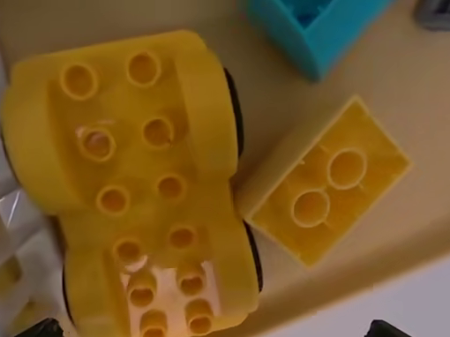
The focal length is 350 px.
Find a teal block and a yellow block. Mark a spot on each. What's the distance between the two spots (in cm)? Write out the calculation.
Teal block: pixel (315, 30), depth: about 9.2 cm
Yellow block: pixel (326, 182), depth: about 10.6 cm
Offset across the image: about 4.0 cm
Depth offset = 10.6 - 9.2 = 1.4 cm
Total distance = sqrt(offset across the image^2 + depth offset^2) = sqrt(4.0^2 + 1.4^2) = 4.2 cm
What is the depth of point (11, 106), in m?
0.081
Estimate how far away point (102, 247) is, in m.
0.099
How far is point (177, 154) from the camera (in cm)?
9.4
